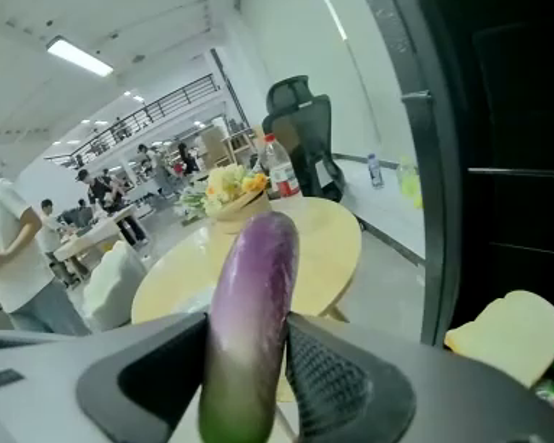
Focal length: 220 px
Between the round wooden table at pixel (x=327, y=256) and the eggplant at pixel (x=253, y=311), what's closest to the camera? The eggplant
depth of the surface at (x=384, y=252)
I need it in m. Approximately 1.338 meters
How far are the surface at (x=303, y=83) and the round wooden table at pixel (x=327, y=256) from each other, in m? Approximately 1.106 meters
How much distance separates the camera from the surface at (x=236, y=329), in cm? Approximately 9.7 centimeters
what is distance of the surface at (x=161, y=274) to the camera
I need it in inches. Approximately 22.2 inches
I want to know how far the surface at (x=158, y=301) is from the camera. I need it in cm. Approximately 44.9 centimeters
